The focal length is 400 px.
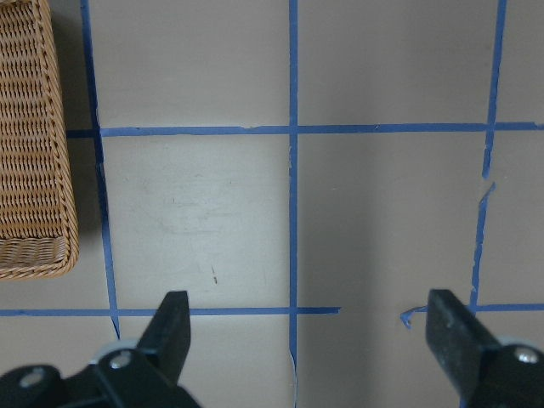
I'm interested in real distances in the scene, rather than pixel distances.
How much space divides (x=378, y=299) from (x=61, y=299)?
423 millimetres

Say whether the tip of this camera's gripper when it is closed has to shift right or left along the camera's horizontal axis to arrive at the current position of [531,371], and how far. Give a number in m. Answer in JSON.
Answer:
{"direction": "right", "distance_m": 0.048}

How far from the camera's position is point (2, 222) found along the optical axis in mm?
494

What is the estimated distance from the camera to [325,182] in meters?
0.496

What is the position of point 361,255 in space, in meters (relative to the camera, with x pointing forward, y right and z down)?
(0.516, 0.107, 0.068)

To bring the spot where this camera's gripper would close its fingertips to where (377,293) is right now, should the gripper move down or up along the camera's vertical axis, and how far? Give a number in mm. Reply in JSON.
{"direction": "down", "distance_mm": 82}

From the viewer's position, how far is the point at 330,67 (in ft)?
1.530

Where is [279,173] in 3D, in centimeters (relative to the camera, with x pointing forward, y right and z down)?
(49.4, 0.0, -3.6)

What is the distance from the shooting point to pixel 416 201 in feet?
1.643

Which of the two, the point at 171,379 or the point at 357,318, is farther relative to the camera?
the point at 357,318

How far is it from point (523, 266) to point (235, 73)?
0.443 m

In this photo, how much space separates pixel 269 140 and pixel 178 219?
0.505ft

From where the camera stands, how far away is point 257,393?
55.8cm

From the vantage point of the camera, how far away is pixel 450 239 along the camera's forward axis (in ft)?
1.678

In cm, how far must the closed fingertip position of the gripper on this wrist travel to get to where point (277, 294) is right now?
37.8

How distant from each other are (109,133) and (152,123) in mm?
55

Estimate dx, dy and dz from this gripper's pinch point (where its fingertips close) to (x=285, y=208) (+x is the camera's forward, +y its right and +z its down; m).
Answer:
(0.344, -0.004, -0.031)

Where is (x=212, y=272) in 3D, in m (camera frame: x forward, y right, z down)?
(0.521, -0.086, 0.091)

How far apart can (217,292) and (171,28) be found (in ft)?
1.085

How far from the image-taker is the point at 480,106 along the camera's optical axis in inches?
18.73

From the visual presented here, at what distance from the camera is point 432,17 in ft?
1.491

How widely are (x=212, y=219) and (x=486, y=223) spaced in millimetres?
349

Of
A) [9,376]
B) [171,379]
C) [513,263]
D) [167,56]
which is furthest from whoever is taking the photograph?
[513,263]

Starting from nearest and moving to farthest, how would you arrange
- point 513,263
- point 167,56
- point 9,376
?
point 9,376
point 167,56
point 513,263

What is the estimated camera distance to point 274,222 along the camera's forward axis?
507 mm

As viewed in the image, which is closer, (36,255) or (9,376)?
(9,376)

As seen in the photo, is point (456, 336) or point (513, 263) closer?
point (456, 336)
